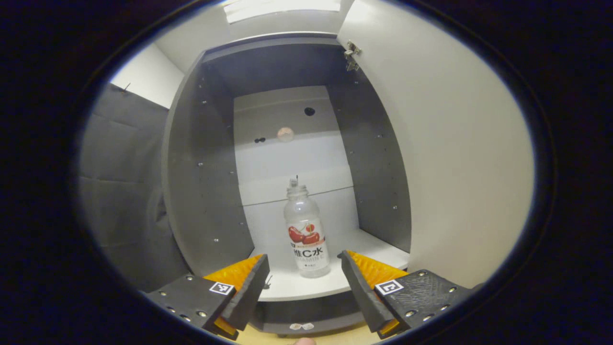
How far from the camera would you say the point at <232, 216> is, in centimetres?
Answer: about 35.5 centimetres
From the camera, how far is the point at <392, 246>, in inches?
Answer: about 11.7 inches
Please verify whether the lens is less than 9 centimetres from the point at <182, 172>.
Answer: no
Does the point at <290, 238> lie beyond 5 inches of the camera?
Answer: yes
